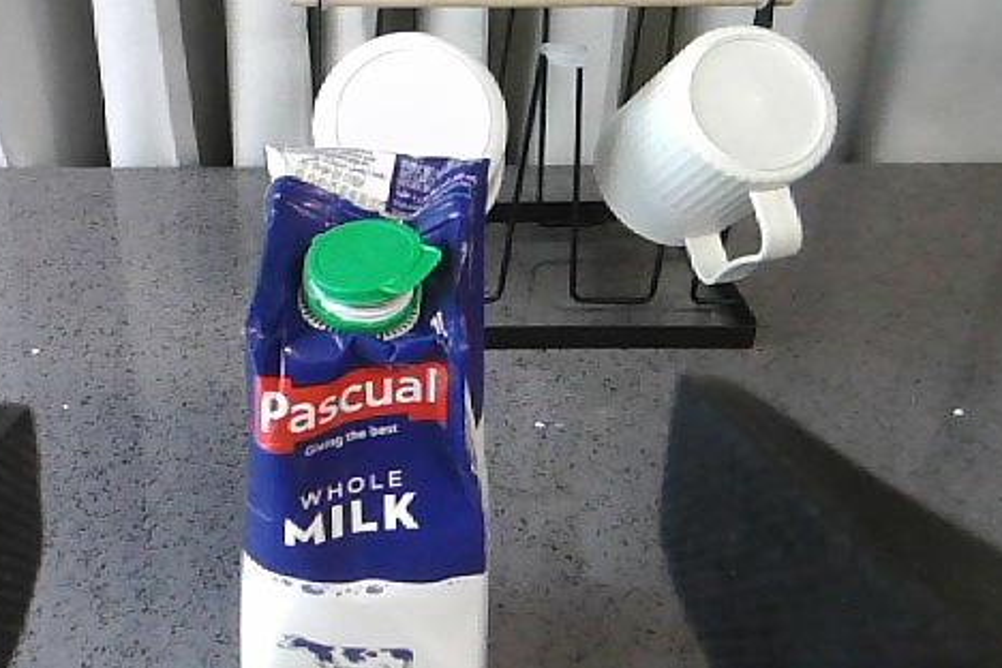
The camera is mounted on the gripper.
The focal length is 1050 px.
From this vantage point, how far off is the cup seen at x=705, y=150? 449 mm
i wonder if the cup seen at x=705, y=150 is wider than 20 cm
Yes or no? No
